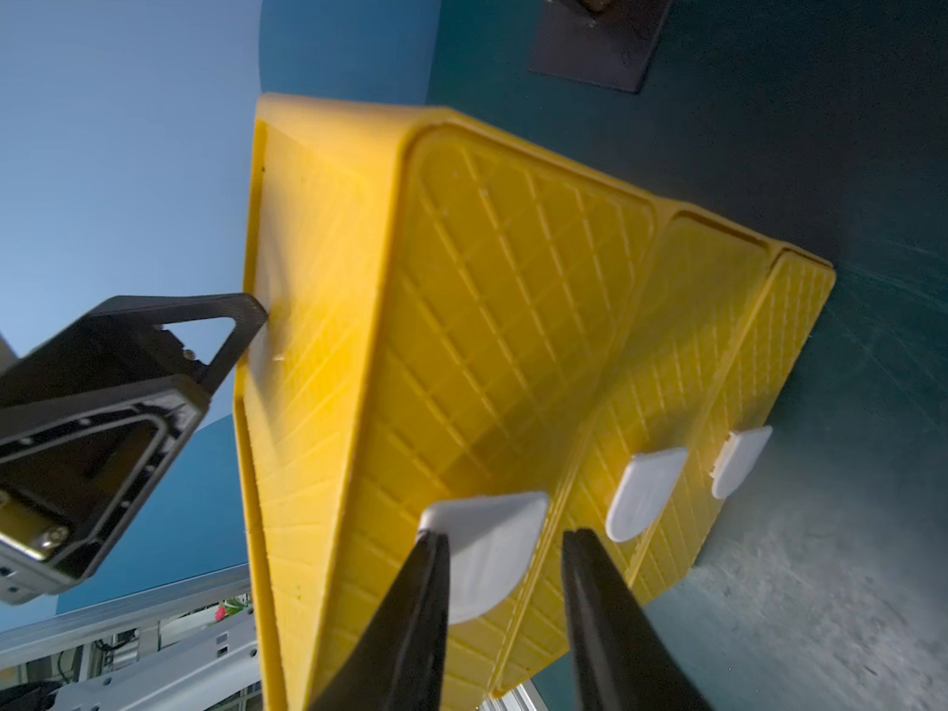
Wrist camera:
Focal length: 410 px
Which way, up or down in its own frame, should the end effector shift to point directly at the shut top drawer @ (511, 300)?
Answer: up
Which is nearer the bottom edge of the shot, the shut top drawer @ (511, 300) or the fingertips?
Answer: the fingertips
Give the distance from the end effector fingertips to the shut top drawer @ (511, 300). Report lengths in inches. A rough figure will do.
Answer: 2 inches
